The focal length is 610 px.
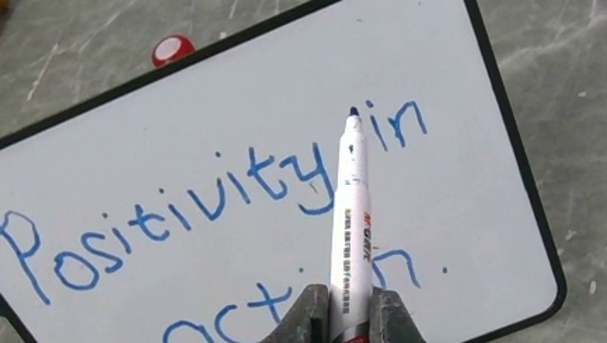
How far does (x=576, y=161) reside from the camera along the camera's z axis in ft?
1.33

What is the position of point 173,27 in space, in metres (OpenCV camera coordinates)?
(-0.132, -0.148, 0.667)

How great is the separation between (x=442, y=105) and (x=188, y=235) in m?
0.15

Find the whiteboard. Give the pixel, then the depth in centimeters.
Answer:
(195,125), 31.5 centimeters

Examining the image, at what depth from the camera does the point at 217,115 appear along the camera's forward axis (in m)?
0.31

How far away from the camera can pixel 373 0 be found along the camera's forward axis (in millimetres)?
289

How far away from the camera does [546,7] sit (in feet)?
1.61

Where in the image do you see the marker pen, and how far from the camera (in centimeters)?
[352,216], 15.5 centimeters

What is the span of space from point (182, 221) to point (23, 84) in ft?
1.53

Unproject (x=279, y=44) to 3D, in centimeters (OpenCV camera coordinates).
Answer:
(-1.0, -6.0, 29.9)

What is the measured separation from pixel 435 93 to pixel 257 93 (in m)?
0.09

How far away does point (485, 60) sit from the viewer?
0.29 meters

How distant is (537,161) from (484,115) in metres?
0.14

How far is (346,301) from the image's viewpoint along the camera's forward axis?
0.14m

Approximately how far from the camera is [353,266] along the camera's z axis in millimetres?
144

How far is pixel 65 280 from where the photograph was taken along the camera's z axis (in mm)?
347

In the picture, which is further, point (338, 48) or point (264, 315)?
point (264, 315)

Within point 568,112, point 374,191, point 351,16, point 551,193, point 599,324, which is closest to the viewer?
point 351,16

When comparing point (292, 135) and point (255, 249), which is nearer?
point (292, 135)
